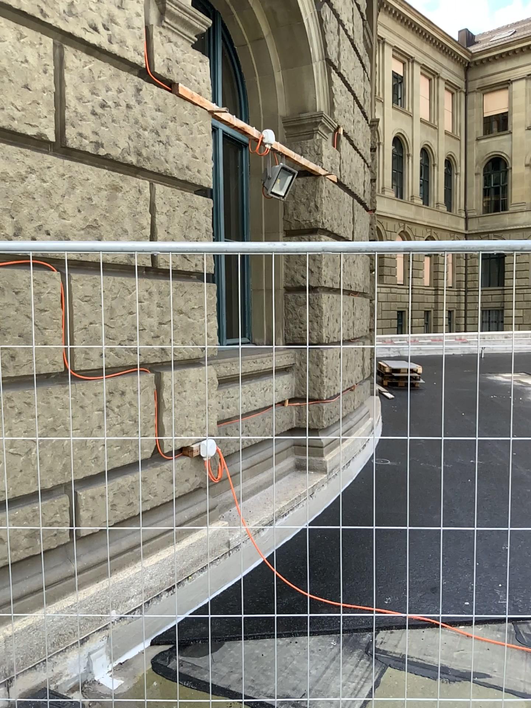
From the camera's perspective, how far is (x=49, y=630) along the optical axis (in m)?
1.93

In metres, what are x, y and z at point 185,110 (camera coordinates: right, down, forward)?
(-0.46, -1.37, 3.35)

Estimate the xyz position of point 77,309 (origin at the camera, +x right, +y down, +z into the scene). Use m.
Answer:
(-0.85, -0.19, 2.66)

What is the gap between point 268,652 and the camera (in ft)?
9.70

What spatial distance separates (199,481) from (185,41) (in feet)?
8.47

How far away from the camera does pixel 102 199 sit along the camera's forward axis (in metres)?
2.82

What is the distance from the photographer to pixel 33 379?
7.48 ft

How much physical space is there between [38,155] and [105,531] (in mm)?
1785

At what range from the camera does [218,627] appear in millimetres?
3135

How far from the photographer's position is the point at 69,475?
2646 millimetres

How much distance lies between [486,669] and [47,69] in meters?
3.42

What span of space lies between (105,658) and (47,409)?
1238mm

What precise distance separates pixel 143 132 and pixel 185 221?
541mm

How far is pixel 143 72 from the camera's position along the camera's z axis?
306cm

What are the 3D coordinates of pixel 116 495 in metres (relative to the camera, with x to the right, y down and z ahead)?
(-0.76, 0.72, 2.99)

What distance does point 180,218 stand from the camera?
3.35 meters

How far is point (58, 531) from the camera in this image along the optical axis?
2.63 meters
